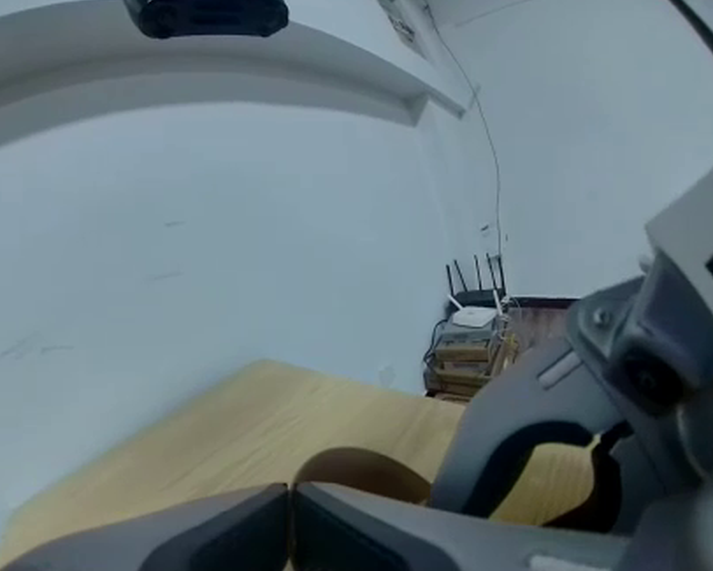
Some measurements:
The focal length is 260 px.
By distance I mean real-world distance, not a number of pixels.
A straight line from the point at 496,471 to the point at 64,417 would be 53 centimeters long.
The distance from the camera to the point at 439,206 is 135 centimeters.
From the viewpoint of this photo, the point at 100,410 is 26 centimeters away.
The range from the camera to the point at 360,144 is 89 centimeters.
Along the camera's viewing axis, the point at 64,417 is 21 centimeters out.
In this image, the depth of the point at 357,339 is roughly 77 centimeters.
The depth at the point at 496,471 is 9 centimeters.
